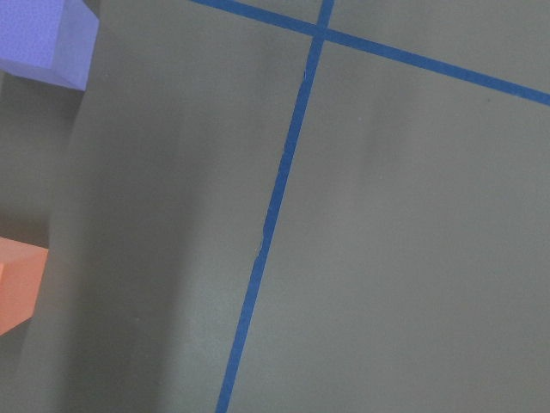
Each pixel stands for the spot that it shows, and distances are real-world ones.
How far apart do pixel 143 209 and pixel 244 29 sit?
18.0cm

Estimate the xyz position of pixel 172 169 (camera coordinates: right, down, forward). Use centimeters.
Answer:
(-9.0, -3.1, 34.6)

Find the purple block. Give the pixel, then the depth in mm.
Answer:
[34, 35], 275 mm

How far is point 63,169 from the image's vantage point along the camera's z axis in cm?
33.9

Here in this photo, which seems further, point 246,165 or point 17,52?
point 246,165

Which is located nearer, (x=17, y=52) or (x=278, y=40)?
(x=17, y=52)

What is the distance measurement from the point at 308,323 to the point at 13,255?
0.249 m

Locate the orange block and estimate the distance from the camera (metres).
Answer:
(15,293), 0.303 metres

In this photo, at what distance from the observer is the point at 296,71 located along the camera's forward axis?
35.0 cm

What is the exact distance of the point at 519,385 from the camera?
382mm

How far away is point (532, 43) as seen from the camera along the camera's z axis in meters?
0.364

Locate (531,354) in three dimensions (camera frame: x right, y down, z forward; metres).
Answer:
(0.248, 0.144, 0.381)

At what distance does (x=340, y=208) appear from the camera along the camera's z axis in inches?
14.15

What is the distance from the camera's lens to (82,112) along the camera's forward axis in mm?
338

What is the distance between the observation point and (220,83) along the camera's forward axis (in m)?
0.345

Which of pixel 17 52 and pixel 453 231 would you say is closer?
pixel 17 52

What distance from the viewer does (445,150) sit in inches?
14.31

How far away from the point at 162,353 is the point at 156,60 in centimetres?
25.7

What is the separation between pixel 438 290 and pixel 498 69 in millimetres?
211
